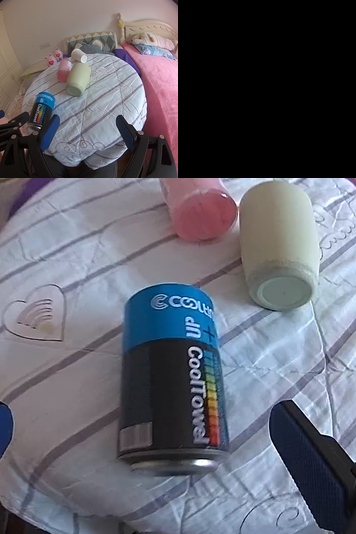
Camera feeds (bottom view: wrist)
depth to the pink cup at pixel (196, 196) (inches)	10.6
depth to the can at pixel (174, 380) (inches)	6.3
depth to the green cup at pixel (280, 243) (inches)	8.7
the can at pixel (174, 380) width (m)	0.059
